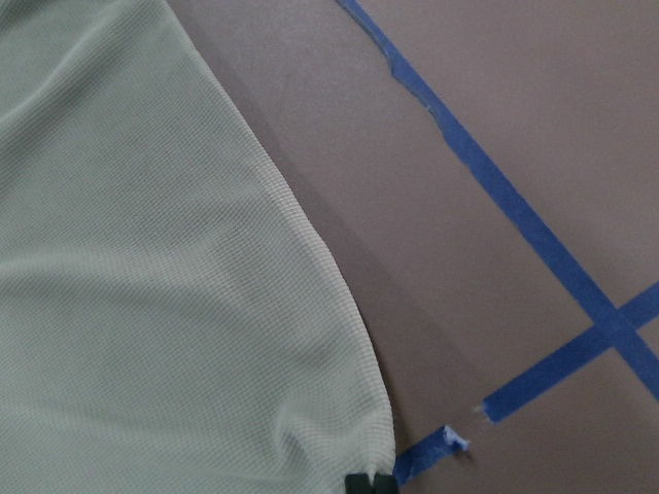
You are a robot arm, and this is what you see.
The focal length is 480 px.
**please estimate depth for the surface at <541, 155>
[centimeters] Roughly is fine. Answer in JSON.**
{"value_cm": 20}

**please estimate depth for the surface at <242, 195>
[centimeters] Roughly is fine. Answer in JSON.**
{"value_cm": 22}

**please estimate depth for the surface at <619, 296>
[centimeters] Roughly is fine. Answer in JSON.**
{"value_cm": 18}

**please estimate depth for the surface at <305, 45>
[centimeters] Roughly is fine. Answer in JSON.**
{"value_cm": 23}

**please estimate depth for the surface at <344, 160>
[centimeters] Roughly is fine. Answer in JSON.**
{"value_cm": 22}

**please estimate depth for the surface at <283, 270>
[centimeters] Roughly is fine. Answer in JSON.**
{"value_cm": 21}

